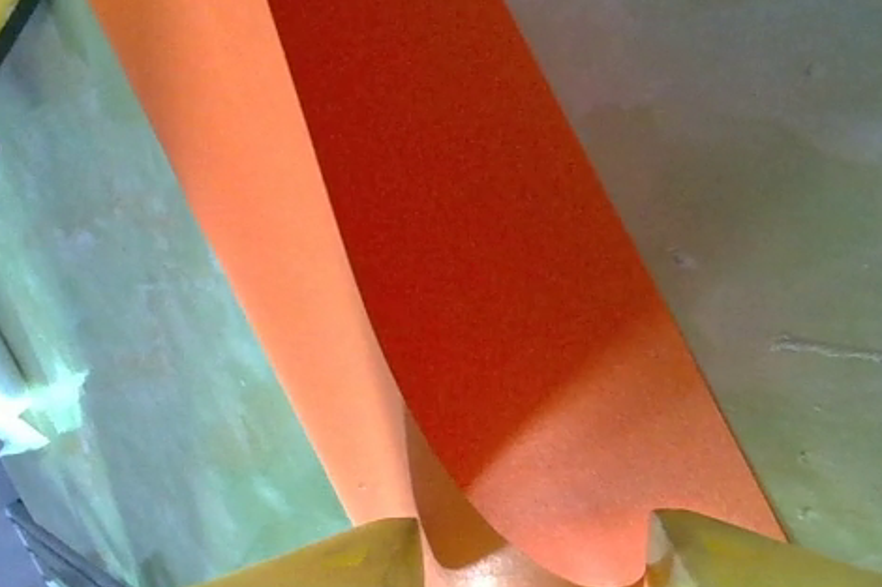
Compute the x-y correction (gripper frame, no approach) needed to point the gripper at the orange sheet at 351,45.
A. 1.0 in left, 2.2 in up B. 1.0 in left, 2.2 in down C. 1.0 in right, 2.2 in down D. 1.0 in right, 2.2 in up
A
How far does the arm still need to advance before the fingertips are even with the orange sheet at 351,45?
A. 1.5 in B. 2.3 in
A
